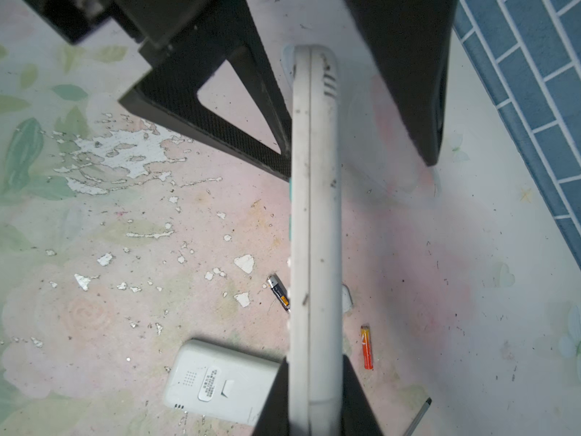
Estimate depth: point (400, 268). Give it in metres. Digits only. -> 0.308
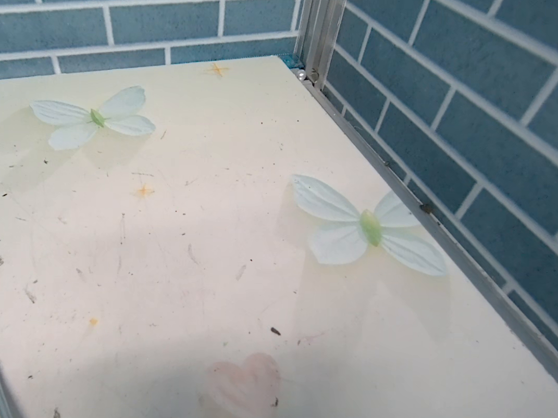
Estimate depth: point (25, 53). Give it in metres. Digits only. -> 0.347
